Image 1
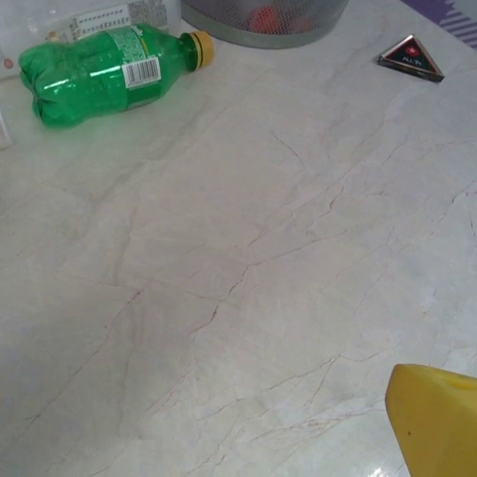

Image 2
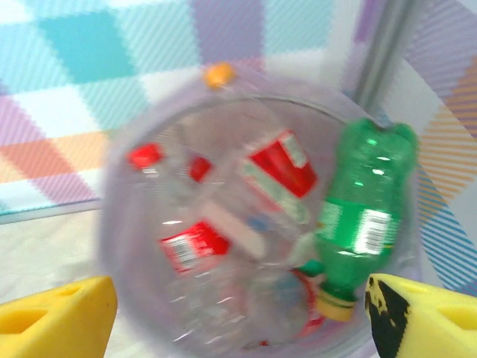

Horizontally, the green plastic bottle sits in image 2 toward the right.
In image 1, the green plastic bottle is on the left.
